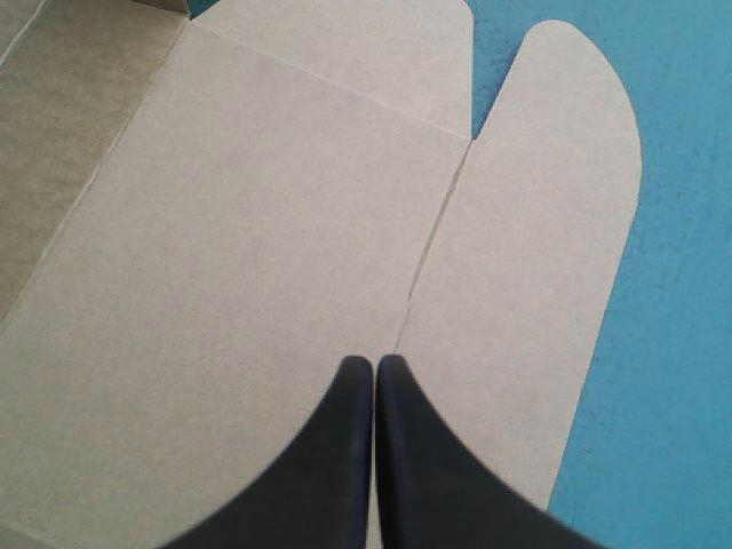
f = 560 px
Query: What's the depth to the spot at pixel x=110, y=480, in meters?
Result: 0.269 meters.
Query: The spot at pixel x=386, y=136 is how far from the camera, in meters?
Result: 0.337 meters.
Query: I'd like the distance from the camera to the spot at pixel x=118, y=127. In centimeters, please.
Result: 32.8 centimeters.
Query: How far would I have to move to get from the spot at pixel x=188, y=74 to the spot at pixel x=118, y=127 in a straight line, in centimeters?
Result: 5.2 centimeters.
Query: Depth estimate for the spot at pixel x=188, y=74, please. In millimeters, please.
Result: 342 millimeters.
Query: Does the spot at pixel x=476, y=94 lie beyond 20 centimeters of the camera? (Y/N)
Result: Y.
